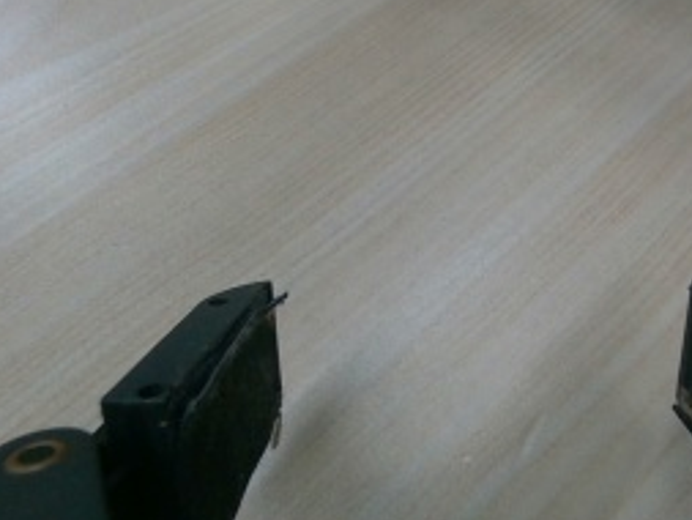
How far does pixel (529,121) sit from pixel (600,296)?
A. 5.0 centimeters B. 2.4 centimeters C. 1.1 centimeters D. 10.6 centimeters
A

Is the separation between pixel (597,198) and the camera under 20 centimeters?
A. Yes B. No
A

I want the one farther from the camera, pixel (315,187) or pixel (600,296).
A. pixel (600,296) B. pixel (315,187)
B

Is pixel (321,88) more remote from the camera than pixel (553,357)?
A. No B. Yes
B

